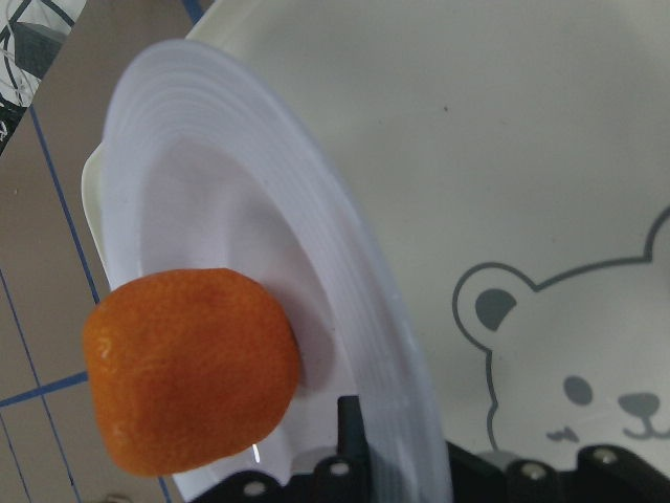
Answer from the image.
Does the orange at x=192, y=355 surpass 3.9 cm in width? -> yes
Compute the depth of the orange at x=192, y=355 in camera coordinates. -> Depth: 18.3 cm.
